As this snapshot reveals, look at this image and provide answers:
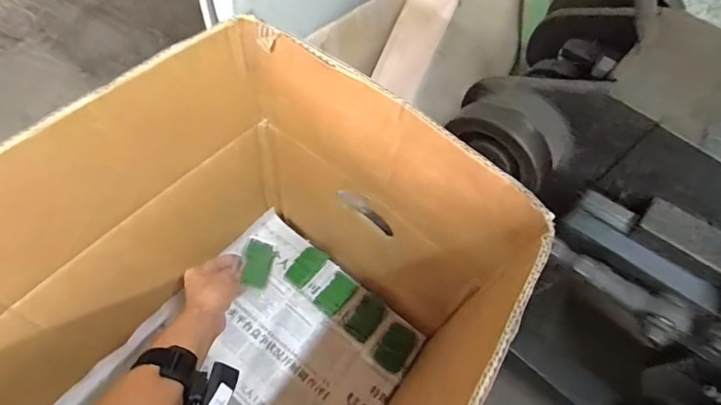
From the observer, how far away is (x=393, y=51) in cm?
84.9

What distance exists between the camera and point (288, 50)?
0.40 meters

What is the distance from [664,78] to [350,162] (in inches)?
14.80

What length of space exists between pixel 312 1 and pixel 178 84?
1.146 feet

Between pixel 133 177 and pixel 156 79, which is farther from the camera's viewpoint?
pixel 133 177

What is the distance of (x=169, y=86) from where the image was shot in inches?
15.38

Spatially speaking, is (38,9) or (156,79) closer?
(156,79)

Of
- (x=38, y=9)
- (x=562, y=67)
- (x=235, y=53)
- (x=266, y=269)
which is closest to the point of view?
(x=235, y=53)

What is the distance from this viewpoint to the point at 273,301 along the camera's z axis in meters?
0.67

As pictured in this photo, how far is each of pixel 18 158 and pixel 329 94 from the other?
9.79 inches

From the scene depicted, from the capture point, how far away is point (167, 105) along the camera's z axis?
408mm

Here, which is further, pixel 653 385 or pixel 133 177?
pixel 653 385

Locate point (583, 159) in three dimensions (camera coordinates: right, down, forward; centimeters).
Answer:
(24.7, -4.9, 51.1)

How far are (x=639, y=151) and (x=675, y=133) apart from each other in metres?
0.04

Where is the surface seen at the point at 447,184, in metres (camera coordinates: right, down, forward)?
(0.076, -0.017, 0.403)

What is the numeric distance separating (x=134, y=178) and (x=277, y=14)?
0.33m

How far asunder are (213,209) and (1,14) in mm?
1271

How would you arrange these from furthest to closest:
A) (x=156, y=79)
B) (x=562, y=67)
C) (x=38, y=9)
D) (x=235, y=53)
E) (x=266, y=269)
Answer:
(x=38, y=9)
(x=266, y=269)
(x=562, y=67)
(x=235, y=53)
(x=156, y=79)

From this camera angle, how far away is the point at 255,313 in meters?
0.66

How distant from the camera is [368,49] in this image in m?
0.83

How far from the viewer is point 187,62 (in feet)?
1.27

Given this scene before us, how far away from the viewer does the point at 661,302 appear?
456mm

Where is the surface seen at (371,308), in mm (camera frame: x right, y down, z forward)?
(16, 158, 687)
